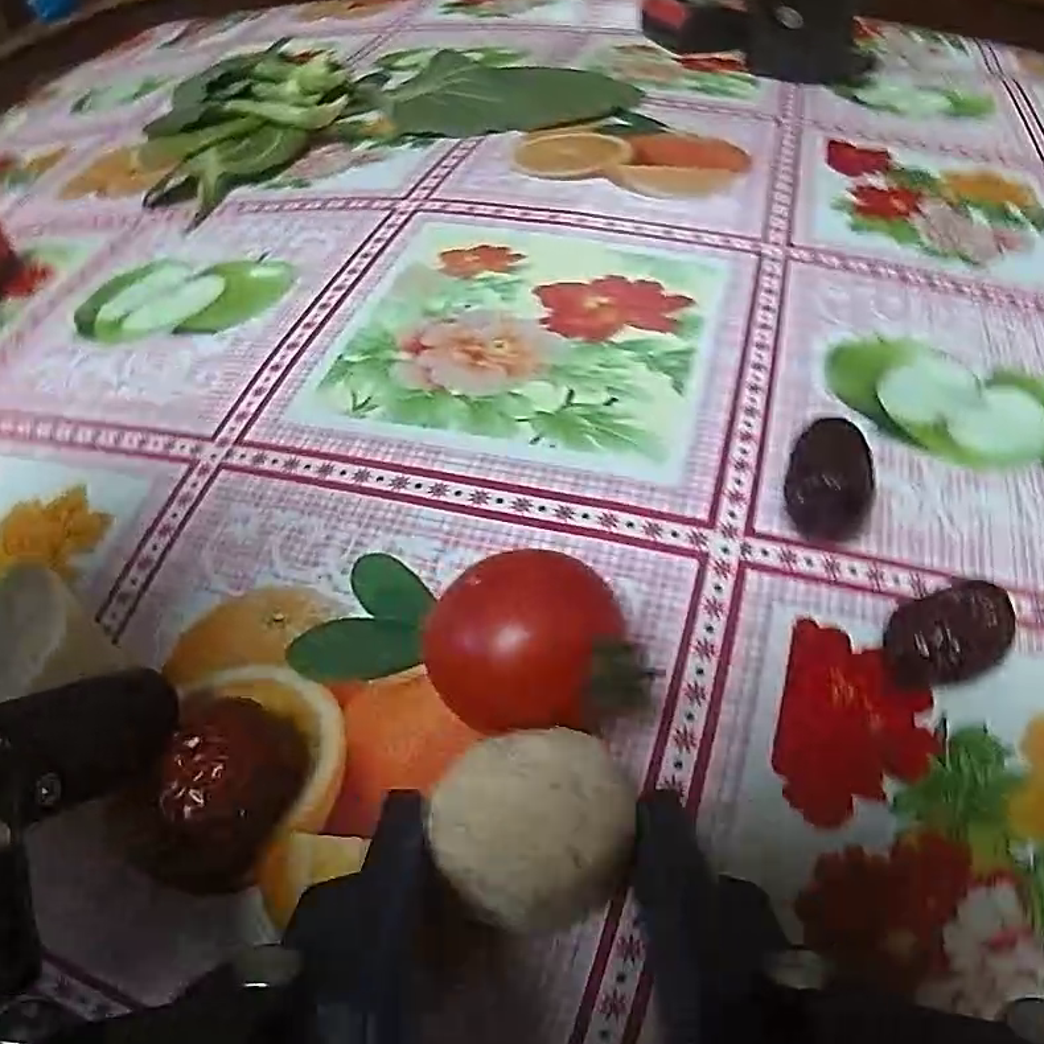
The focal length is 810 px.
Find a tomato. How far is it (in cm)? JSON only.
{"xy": [523, 637], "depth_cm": 12.0}
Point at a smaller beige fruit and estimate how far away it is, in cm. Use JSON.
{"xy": [530, 829], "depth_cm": 10.7}
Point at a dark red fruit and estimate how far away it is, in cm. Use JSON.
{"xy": [226, 783], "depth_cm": 12.0}
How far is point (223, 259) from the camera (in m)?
0.244
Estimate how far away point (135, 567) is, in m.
0.168
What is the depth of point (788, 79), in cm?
32.0
